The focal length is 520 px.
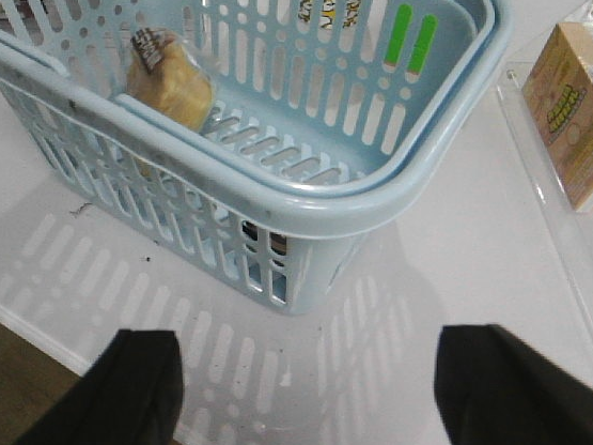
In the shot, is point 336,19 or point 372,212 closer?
point 372,212

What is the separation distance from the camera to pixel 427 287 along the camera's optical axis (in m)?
0.414

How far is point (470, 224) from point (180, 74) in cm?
26.7

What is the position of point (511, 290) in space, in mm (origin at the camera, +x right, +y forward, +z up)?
(170, 418, -54)

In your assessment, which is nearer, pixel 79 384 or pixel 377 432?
pixel 79 384

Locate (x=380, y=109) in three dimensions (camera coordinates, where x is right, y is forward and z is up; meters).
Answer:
(0.078, 0.484, 0.103)

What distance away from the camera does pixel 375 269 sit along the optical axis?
420 millimetres

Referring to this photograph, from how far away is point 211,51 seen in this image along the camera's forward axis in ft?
1.584

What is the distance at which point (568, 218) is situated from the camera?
46.1 centimetres

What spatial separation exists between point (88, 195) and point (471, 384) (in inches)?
15.24

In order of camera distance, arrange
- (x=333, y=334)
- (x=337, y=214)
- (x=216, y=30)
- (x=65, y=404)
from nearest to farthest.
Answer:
(x=65, y=404) → (x=337, y=214) → (x=333, y=334) → (x=216, y=30)

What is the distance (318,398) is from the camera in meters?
0.360

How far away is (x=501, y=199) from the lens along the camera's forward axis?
0.469 metres

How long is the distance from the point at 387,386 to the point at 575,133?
271 mm

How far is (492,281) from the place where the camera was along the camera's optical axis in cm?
42.1

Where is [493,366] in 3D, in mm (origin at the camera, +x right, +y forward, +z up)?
(33, 89, -24)

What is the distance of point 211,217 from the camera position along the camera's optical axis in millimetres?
312

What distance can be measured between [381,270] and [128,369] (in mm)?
341

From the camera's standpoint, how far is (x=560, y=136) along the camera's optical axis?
0.472 metres

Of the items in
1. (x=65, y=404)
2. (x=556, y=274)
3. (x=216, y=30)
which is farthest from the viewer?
(x=216, y=30)

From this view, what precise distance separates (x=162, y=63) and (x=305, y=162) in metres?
0.144

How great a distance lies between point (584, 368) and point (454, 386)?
34.7 centimetres

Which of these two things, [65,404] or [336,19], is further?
[336,19]
